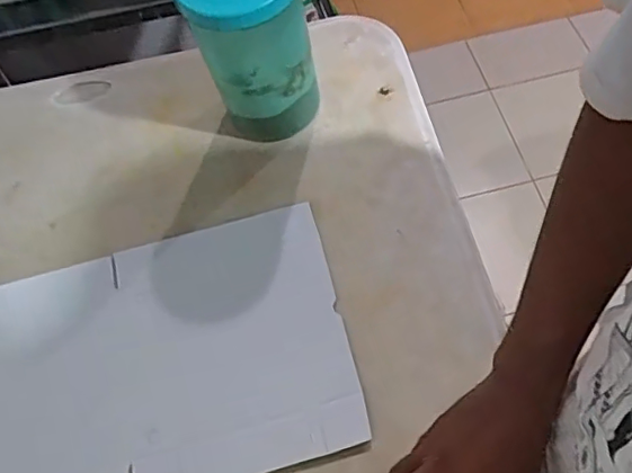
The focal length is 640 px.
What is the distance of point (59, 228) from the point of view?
0.660m

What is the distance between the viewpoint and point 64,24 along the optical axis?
0.810m

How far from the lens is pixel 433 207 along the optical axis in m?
0.611

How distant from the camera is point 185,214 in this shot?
0.670 m

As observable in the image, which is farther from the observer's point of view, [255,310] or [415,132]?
[415,132]

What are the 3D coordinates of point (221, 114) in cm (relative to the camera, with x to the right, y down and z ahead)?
(-10.2, -13.2, 69.0)

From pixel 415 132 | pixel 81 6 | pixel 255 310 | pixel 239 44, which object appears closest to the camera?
pixel 239 44

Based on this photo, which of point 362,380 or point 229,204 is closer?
point 362,380

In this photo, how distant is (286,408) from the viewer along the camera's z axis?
0.552 meters

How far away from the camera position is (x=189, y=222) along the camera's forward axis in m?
0.668

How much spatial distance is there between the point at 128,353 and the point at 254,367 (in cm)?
10.9

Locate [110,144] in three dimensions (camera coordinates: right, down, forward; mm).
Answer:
(-218, -99, 692)

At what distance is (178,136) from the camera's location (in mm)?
695

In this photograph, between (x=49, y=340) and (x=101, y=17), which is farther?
(x=101, y=17)

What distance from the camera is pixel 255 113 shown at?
63.1 cm

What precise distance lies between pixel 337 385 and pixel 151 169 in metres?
0.304

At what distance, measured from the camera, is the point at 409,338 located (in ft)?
1.850

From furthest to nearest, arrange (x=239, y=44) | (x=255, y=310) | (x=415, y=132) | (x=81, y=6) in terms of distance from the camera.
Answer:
(x=81, y=6), (x=415, y=132), (x=255, y=310), (x=239, y=44)

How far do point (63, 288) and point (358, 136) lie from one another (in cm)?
32.4

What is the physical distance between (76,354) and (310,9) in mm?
528

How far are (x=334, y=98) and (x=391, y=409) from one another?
33.0 cm

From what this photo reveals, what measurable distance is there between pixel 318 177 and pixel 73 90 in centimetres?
30.7

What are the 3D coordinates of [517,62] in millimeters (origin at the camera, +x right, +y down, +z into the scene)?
(536, -463, 1642)
